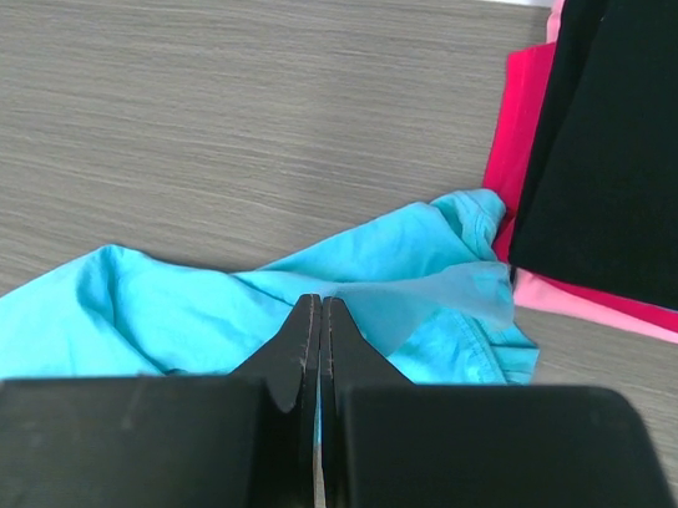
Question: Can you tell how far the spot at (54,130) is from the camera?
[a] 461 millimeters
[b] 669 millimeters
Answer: [a] 461 millimeters

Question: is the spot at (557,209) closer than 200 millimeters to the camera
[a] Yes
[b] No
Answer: [b] No

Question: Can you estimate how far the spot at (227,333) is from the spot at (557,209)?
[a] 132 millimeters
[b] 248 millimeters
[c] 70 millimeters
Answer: [b] 248 millimeters

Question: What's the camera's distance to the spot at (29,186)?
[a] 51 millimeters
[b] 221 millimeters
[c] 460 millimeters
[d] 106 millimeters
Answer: [c] 460 millimeters

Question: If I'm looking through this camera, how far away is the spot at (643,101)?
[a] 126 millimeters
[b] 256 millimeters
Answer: [b] 256 millimeters

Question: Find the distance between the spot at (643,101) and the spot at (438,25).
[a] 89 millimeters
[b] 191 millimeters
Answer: [b] 191 millimeters

